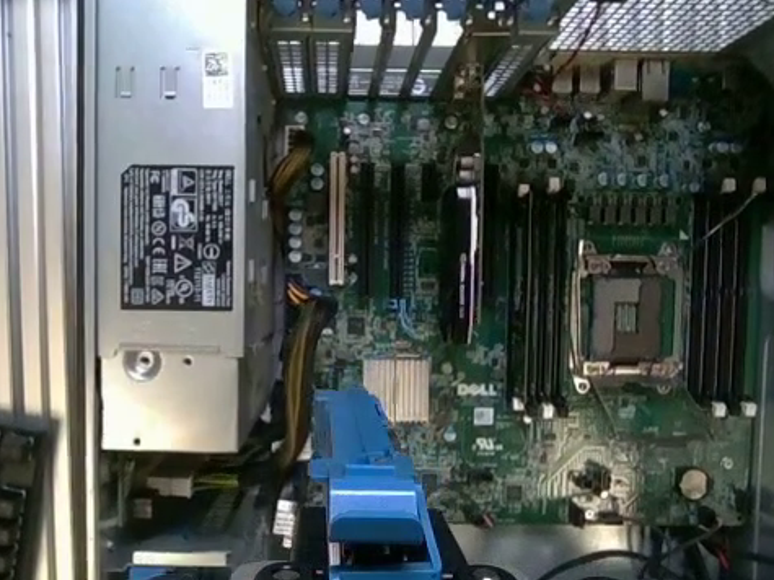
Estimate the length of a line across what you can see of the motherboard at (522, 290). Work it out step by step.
Real size ≈ 29.3 cm
Edge pixels: (521, 91), (524, 521)
Apparent size = √((524 − 521)² + (521 − 91)²) = 430 px
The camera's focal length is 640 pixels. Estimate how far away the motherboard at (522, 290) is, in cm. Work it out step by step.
Distance = focal length × real size / apparent size = 640 × 29.3 / 430 = 43.6 cm
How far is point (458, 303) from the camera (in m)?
0.37
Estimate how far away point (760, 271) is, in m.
0.43
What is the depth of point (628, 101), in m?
0.42
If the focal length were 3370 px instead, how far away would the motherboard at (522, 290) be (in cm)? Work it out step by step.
Distance = focal length × real size / apparent size = 3370 × 29.3 / 430 = 229.6 cm
